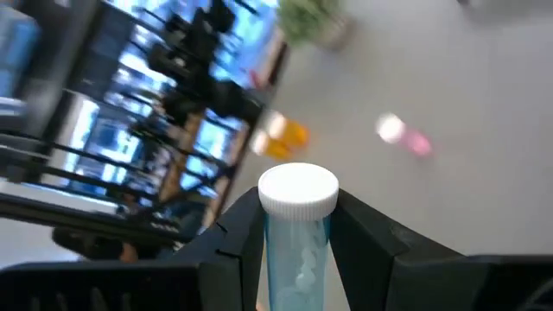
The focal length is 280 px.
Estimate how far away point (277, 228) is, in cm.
9.2
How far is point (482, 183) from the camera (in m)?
0.256
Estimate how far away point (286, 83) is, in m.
0.734
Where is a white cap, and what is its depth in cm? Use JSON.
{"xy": [298, 192], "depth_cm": 8.9}
